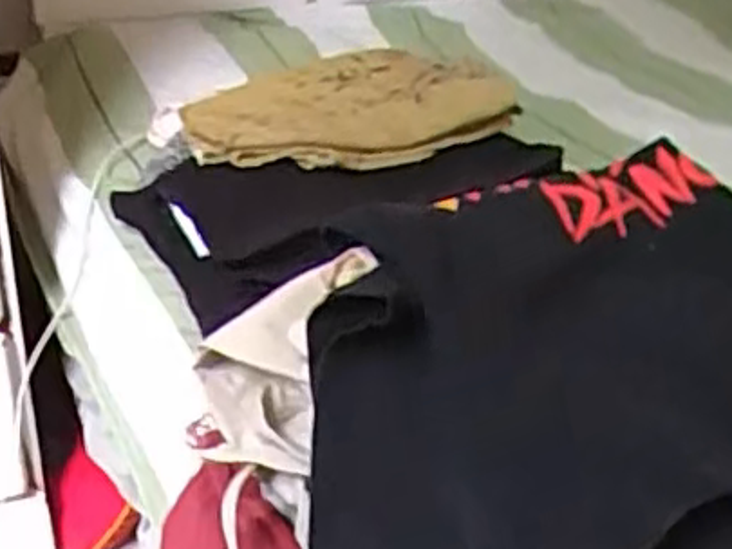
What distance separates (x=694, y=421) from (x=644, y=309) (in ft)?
0.30

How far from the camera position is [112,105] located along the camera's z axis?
115.8 cm

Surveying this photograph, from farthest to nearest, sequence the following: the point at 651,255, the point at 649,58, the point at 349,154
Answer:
the point at 649,58 → the point at 349,154 → the point at 651,255

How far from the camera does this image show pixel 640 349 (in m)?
0.46

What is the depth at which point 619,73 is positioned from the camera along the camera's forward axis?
1.37 m

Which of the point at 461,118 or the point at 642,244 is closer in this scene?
the point at 642,244

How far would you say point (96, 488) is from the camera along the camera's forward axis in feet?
3.35

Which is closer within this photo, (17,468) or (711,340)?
(711,340)

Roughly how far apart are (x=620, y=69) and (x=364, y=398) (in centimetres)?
105.4

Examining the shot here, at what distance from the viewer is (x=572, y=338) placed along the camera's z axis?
0.46m

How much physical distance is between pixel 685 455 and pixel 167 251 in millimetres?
478

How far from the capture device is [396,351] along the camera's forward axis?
431 millimetres

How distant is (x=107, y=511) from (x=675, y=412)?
763 millimetres

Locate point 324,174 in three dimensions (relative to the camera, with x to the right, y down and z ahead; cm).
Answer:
(-3.5, -8.3, 83.6)

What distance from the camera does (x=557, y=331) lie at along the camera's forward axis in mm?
465

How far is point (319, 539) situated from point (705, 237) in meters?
0.27

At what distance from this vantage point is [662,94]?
1438 millimetres

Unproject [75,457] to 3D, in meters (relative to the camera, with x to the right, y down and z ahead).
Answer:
(-0.294, 0.186, 1.006)

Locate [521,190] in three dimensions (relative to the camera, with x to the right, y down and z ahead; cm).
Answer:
(8.6, -4.6, 56.1)

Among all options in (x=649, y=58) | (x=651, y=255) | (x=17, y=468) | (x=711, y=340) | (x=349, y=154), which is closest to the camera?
(x=711, y=340)

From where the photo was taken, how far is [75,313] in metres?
0.94

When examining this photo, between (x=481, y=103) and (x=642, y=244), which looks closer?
(x=642, y=244)

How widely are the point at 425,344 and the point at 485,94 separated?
0.51 meters
